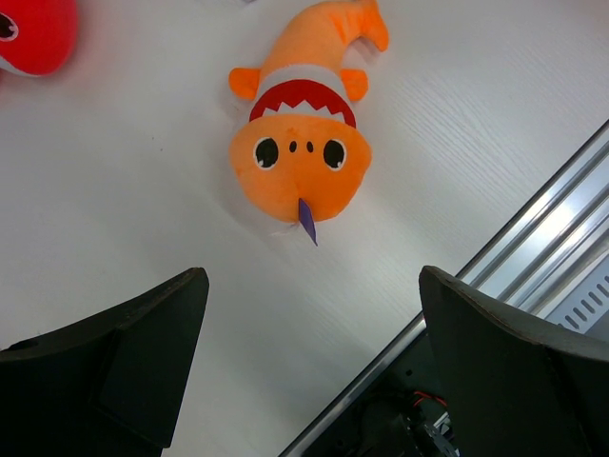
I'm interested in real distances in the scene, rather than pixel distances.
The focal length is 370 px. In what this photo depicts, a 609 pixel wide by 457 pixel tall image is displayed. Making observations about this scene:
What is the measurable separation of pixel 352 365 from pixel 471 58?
0.327 m

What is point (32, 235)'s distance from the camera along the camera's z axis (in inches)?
14.85

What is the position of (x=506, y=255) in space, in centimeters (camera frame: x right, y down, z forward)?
(19.8, 2.7, 37.0)

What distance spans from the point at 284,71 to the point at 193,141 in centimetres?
12.5

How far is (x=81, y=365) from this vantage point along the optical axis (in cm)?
7.1

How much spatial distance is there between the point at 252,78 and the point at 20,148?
0.252 m

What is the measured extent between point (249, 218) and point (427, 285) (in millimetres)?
259

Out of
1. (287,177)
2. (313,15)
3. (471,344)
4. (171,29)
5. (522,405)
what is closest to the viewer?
(522,405)

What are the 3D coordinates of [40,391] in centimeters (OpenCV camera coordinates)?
(-4.4, 2.7, 6.1)

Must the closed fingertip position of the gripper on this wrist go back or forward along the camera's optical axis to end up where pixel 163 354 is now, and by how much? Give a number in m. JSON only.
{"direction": "back", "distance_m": 0.042}

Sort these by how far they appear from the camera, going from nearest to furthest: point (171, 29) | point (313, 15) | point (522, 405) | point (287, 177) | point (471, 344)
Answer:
point (522, 405), point (471, 344), point (287, 177), point (313, 15), point (171, 29)

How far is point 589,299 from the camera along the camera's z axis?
14.51 inches

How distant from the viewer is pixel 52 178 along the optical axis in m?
0.374

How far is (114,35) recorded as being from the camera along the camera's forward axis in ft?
1.200

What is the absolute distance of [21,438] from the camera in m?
0.061

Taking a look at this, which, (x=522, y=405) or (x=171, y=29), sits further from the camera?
(x=171, y=29)

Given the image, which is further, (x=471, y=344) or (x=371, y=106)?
(x=371, y=106)

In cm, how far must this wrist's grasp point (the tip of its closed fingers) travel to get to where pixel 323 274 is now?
22.7

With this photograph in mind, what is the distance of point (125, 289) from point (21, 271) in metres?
0.110

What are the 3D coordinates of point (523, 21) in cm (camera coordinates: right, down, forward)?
(20.9, -20.3, 35.9)

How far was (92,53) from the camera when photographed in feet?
1.203

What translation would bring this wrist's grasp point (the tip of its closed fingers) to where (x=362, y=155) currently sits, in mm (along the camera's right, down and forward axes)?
(42, -79, 156)

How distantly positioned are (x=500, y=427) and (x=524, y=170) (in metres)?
0.345

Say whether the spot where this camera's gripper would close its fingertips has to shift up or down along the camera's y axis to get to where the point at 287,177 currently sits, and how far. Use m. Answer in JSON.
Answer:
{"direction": "up", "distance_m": 0.058}

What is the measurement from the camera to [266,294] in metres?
0.376

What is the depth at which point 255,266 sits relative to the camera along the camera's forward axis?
37.5 centimetres

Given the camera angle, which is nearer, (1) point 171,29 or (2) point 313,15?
(2) point 313,15
